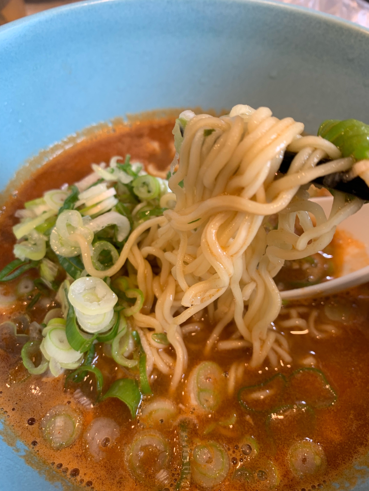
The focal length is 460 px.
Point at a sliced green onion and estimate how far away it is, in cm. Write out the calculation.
Location: (142, 366)
Edges: (136, 331), (147, 394)
Apparent span = sqrt((147 - 136)^2 + (394 - 331)^2) = 64 px
Actual span ≈ 2.6 cm
Depth = focal length * actual span / apparent span = 460 * 2.6 / 64 = 18.7 cm
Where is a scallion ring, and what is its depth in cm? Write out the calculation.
Location: (122, 345)
Edges: (120, 316), (123, 365)
Apparent span = sqrt((123 - 120)^2 + (365 - 316)^2) = 49 px
Actual span ≈ 2.1 cm
Depth = focal length * actual span / apparent span = 460 * 2.1 / 49 = 19.7 cm
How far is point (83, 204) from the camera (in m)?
0.21
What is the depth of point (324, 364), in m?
0.20
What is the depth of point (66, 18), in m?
0.23
